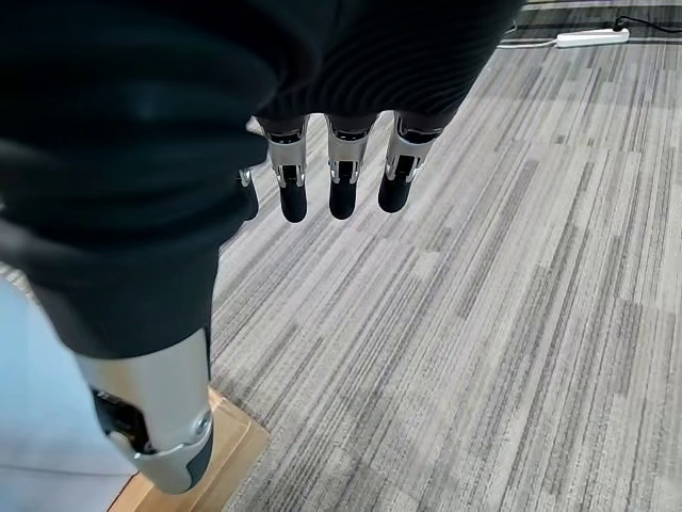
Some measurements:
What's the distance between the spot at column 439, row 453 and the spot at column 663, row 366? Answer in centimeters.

About 34.5 centimetres, straight-line.

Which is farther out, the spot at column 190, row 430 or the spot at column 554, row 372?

The spot at column 554, row 372 is more distant.

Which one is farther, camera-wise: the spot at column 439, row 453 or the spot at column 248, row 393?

The spot at column 248, row 393 is deeper.

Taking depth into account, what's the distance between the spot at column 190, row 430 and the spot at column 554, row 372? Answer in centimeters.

About 58.4 centimetres.

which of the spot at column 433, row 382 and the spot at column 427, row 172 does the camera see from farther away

the spot at column 427, row 172

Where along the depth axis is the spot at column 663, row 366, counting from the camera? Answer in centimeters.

Estimated at 47.6 centimetres.

